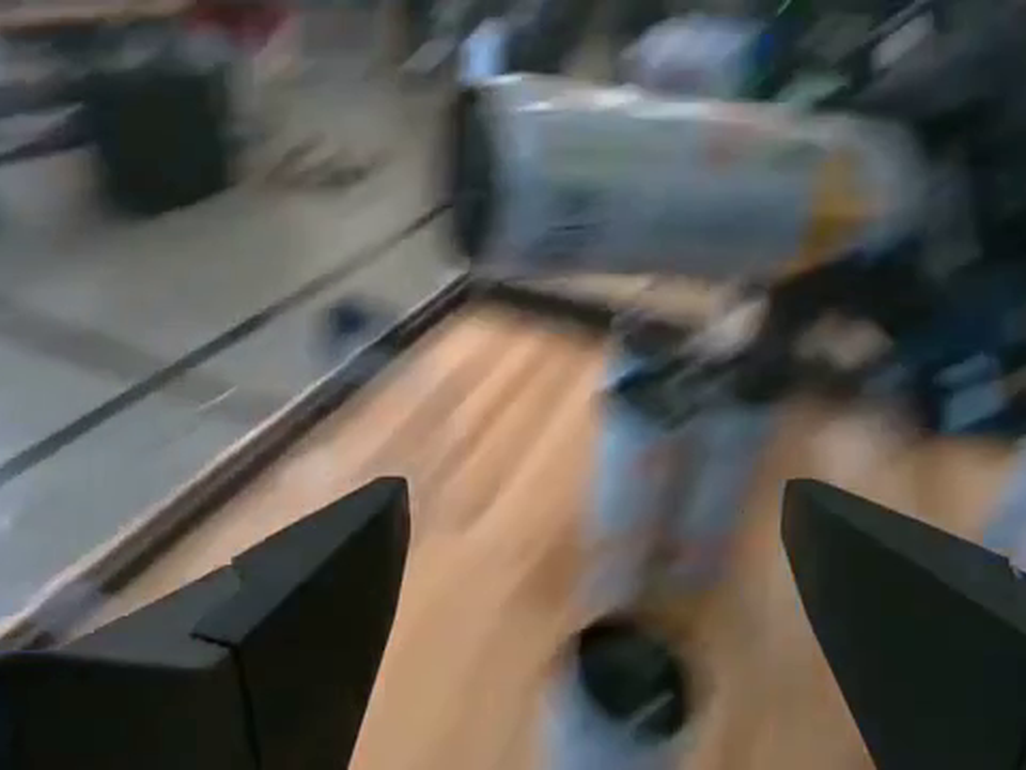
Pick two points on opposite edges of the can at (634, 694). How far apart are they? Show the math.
Actual size ≈ 5.2 cm
Opposite edges: (550, 694), (689, 694)
Apparent size = 689 − 550 = 139 px
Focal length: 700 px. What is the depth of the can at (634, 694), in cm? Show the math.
Distance = focal length × actual size ÷ apparent size = 700 × 5.2 ÷ 139 = 26.2 cm
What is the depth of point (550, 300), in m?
0.829
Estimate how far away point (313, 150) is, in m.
4.110
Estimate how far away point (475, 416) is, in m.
0.650
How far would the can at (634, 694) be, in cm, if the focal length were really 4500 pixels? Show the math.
Distance = focal length × actual size ÷ apparent size = 4500 × 5.2 ÷ 139 = 168.3 cm
